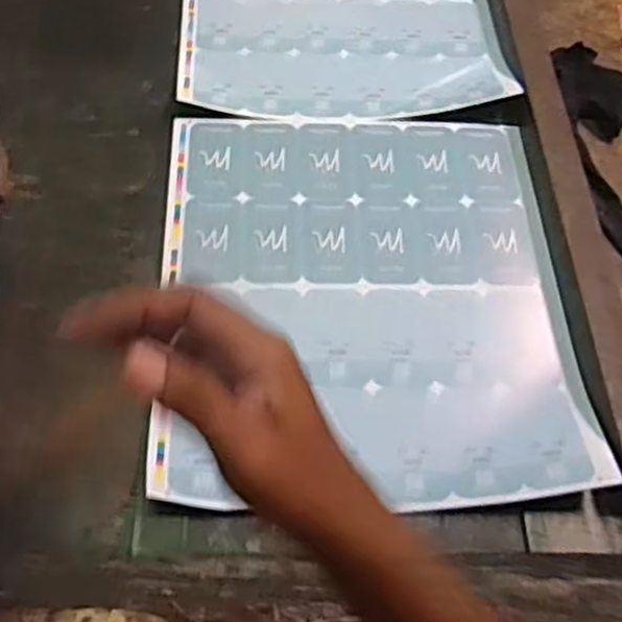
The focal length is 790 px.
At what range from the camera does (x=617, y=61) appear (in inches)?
35.12

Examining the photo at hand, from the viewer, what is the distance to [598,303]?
68.9 cm

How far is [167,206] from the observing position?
2.446 ft

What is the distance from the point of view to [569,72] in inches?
33.28

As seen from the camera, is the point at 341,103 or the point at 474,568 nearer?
the point at 474,568

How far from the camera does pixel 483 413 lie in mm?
676

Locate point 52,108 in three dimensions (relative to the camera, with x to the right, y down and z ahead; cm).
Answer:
(-26.6, -20.9, 79.1)

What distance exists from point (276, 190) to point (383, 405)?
23.6 cm

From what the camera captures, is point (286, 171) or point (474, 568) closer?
point (474, 568)

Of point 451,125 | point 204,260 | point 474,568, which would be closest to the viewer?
point 474,568

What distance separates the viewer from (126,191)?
2.472 ft

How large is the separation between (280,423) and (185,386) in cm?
4.6

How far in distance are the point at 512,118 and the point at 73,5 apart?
1.655 feet

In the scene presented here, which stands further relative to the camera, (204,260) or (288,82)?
(288,82)

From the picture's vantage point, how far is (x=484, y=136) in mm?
817

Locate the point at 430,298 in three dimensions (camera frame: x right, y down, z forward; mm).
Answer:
(108, -12, 721)

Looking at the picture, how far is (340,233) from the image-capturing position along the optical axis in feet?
2.45

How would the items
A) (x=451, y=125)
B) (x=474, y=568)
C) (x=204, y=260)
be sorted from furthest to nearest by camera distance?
1. (x=451, y=125)
2. (x=204, y=260)
3. (x=474, y=568)

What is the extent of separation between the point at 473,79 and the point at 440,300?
0.904 feet

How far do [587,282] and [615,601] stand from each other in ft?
0.85

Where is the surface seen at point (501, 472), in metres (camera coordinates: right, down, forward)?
(0.150, 0.125, 0.644)

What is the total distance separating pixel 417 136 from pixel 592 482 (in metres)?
0.37

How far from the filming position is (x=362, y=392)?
2.205ft
